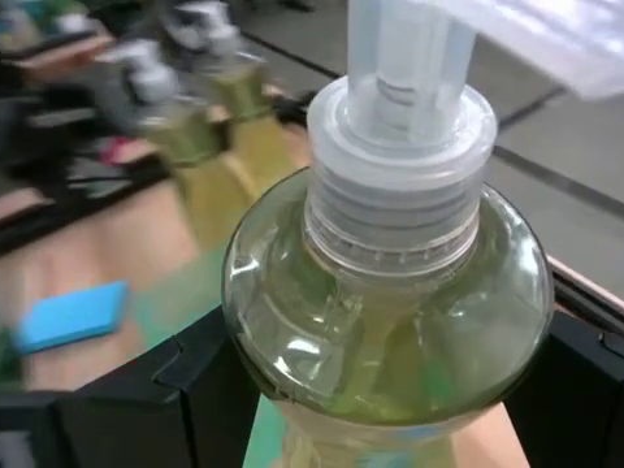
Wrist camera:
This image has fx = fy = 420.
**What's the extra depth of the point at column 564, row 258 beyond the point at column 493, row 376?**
about 51.2 inches

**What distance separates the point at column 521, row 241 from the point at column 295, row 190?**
about 1.8 inches

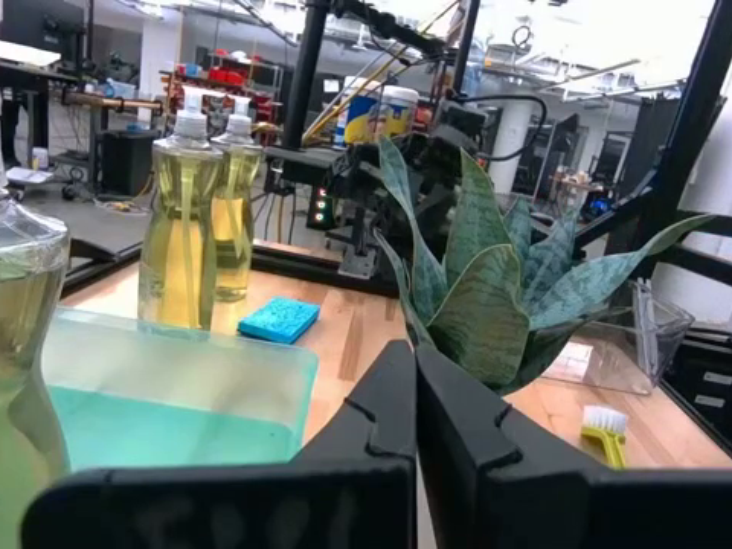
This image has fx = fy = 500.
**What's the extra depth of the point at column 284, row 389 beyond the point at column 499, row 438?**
about 12.3 inches

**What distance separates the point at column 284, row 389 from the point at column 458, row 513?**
about 12.6 inches

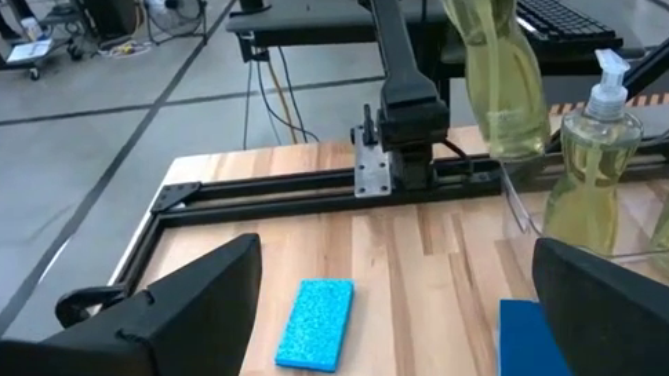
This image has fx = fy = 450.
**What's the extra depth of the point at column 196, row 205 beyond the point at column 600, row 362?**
about 22.7 inches

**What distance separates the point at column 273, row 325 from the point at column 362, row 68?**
about 100.2 inches

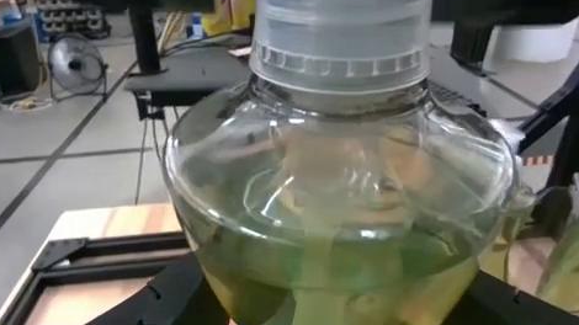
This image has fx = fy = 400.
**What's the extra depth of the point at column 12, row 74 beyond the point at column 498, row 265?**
about 120.7 inches

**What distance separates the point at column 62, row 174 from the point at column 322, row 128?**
about 109.1 inches

